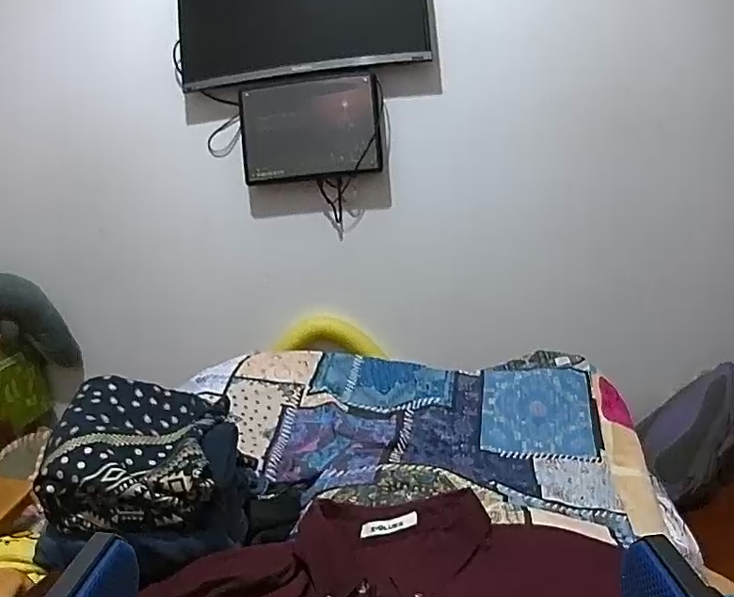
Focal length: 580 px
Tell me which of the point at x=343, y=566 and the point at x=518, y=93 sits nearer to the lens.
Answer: the point at x=343, y=566
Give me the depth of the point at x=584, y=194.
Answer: 164 centimeters
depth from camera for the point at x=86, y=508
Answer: 51 centimeters
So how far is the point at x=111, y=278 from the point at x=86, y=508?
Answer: 142 centimeters
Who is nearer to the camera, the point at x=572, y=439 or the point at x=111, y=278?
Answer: the point at x=572, y=439
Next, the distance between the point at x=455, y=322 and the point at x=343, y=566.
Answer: 130 centimeters
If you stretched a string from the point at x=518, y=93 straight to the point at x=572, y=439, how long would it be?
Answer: 111 centimeters
